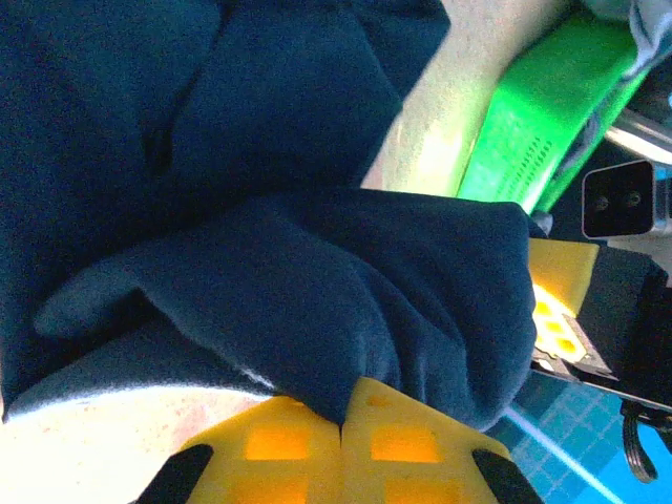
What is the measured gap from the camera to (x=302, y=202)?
17.3cm

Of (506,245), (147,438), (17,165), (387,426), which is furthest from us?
(147,438)

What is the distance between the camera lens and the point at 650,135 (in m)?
0.65

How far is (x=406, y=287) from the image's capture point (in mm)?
133

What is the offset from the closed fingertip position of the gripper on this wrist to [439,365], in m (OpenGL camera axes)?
(0.031, -0.001, -0.034)

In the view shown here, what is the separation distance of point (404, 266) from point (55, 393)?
0.415 feet

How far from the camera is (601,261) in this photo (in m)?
0.18

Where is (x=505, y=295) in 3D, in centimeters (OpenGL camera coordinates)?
(6.2, -1.6, -14.9)

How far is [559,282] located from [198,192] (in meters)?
0.16

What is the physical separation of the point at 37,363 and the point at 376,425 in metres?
0.14

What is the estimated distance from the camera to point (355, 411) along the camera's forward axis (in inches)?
2.92

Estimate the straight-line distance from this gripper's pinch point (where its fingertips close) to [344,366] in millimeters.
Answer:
10

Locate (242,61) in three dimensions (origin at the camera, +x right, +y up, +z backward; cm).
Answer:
(-3.5, 7.2, -15.3)

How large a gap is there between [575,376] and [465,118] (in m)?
0.29

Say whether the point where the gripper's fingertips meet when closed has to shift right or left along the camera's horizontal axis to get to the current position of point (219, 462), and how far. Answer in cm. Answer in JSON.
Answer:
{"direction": "left", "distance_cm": 1.8}

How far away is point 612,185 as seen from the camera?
0.775ft

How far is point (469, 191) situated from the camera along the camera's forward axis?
0.53 meters

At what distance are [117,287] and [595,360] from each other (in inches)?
7.82

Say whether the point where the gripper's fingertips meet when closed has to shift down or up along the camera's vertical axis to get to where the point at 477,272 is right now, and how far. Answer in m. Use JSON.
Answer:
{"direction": "up", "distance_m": 0.027}

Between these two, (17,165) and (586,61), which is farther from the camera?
(586,61)

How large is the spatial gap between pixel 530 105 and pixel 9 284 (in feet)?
1.37

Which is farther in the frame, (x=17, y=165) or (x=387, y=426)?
(x=17, y=165)

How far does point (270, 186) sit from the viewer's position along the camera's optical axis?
0.20m

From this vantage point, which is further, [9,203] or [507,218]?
[507,218]

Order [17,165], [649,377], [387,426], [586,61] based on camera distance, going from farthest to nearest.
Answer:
[586,61] → [649,377] → [17,165] → [387,426]

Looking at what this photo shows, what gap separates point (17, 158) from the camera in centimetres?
11.9

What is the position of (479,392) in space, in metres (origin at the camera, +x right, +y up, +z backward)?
(0.051, -0.050, -0.145)
